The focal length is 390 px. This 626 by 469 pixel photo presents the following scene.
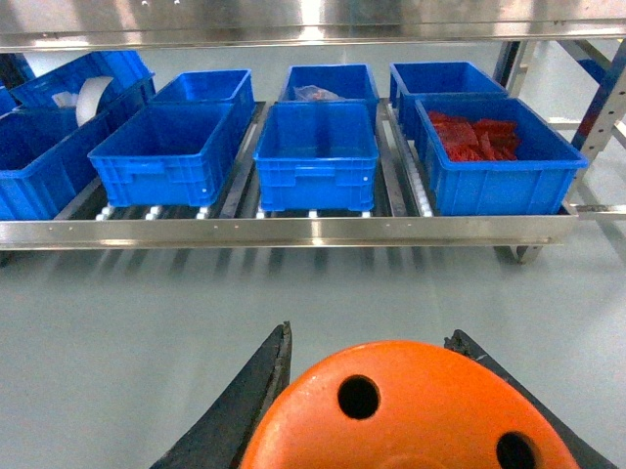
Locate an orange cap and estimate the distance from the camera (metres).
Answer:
(410, 416), 0.064 metres

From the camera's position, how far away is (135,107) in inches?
62.65

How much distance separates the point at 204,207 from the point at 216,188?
0.071m

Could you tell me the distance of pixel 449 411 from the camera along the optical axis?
0.240 ft

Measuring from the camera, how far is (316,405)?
67 mm

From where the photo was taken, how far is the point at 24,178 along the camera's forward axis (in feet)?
3.269

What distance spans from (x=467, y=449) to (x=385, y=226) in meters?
0.994

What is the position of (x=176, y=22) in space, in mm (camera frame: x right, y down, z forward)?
(-258, -394, 695)

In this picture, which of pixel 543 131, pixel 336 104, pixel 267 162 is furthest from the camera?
pixel 336 104

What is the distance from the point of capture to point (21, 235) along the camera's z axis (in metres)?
1.106

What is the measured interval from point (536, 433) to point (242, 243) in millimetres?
1070

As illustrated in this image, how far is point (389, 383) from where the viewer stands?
0.218 feet

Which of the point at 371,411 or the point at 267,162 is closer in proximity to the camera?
the point at 371,411

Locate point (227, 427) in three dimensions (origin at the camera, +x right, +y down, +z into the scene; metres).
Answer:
(-0.016, 0.031, 0.065)

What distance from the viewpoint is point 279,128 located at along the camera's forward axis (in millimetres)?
1375

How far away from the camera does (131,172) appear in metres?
1.065

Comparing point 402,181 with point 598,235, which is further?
point 598,235

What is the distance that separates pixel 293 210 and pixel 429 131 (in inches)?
17.87
